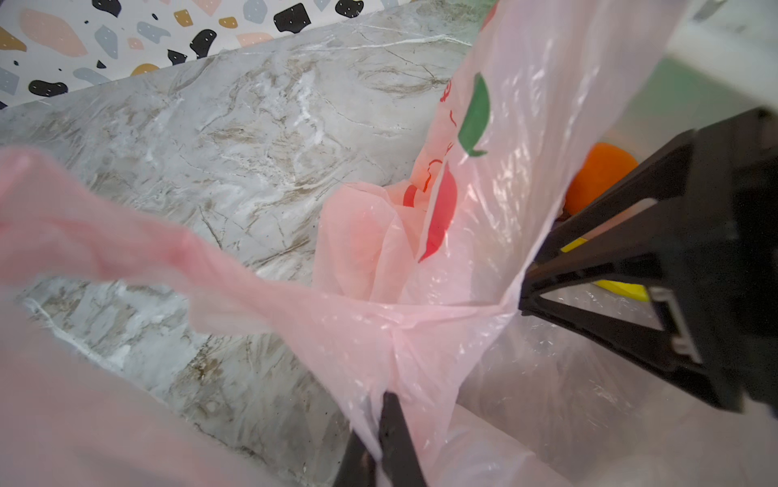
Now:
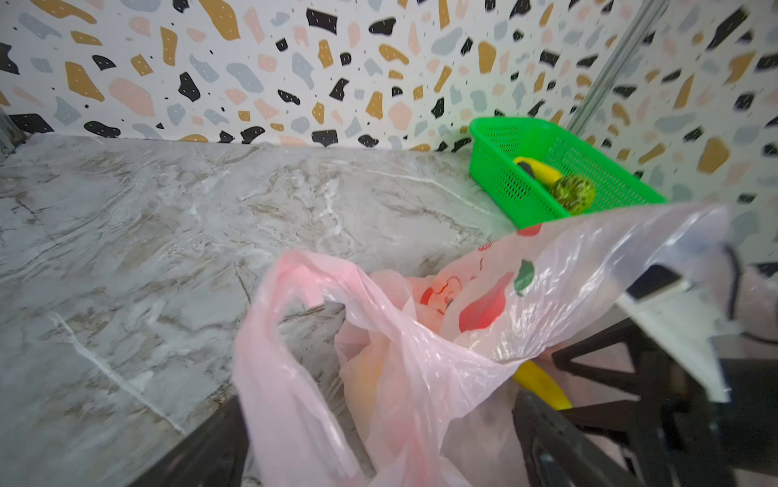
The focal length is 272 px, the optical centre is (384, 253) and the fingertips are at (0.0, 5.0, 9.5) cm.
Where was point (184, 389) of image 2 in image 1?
[163, 360]
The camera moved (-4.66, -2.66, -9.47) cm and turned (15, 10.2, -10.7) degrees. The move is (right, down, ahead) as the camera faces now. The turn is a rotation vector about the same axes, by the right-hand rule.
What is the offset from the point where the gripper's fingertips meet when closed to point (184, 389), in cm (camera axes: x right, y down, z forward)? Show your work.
Same point in image 1: (163, 360)
Lens distortion: small
With the camera's turn undone = (163, 360) rotated by (-15, -10.2, 10.7) degrees = (-11, 421)
Shift in x = -11 - 184 = -195 px
Pixels from centre = -11 - 384 = -395 px
Depth = (focal length * move right - pixels from centre * move ahead) / shift = (272 * (-4.66) - (-395) * (-9.47)) / (-195) = (-1267.52 - 3740.65) / (-195) = -5008.17 / (-195) = 25.7 cm
Right of the camera: about -18.9 cm
Down from the camera: about 12.0 cm
From the fingertips = (right, down, depth) - fingertips = (-18.9, 12.0, 25.7) - (0.0, 5.0, 9.5) = (-18.9, 7.0, 16.2) cm
Is that point where the fingertips would close? no
